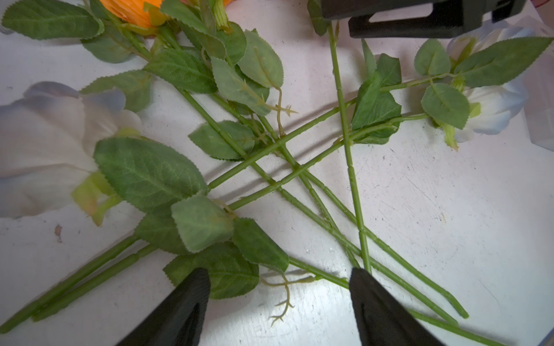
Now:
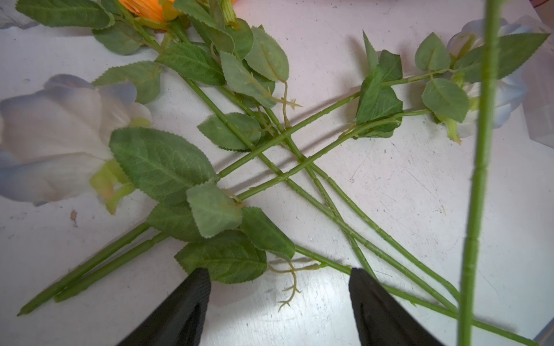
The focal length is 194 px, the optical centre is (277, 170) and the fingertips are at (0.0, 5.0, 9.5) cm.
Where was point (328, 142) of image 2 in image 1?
[322, 148]
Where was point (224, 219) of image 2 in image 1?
[214, 233]
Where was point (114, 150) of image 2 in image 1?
[98, 162]
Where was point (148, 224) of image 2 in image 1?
[136, 236]
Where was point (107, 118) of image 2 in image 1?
[92, 128]
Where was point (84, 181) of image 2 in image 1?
[66, 194]
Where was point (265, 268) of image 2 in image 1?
[257, 281]
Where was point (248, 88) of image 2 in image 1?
[241, 95]
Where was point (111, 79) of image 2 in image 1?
[98, 88]
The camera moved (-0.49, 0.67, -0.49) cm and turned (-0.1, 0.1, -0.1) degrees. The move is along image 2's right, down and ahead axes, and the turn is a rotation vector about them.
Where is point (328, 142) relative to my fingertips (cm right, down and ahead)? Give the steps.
Match in image 1: (322, 148)
Lens distortion: small
Corrected for the turn = (322, 148) rotated by (0.1, -0.1, 0.1) degrees = (322, 148)
Parallax in x = 322 - 328 = -6 px, too small to triangulate
Estimated depth ≈ 19.0 cm
Right of the camera ≈ 4.9 cm
Down from the camera ≈ -2.6 cm
Offset = (right, down, depth) - fingertips = (4.9, -2.6, 19.0) - (0.0, 5.0, 9.5) = (4.9, -7.6, 9.5) cm
Between the fingers? no
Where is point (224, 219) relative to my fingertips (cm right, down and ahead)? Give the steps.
Match in image 1: (214, 233)
Lens distortion: small
Corrected for the turn = (214, 233) rotated by (0.1, -0.1, 0.1) degrees = (214, 233)
Parallax in y = 233 - 219 = 14 px
Pixels from centre = 233 - 170 = 63 px
Depth = (focal length · move down - pixels from centre · move ahead) / parallax = (194 · 0.67 - 63 · (-0.49)) / 14 = (129.98 - (-30.87)) / 14 = 160.85 / 14 = 11.5 cm
Right of the camera = (x - centre x) · depth / focal length = (224 - 277) · 11.5 / 194 = -3.1 cm
Down from the camera = (y - centre y) · depth / focal length = (219 - 170) · 11.5 / 194 = 2.9 cm
Offset = (right, down, depth) - fingertips = (-3.1, 2.9, 11.5) - (0.0, 5.0, 9.5) = (-3.1, -2.1, 2.0) cm
Between the fingers? no
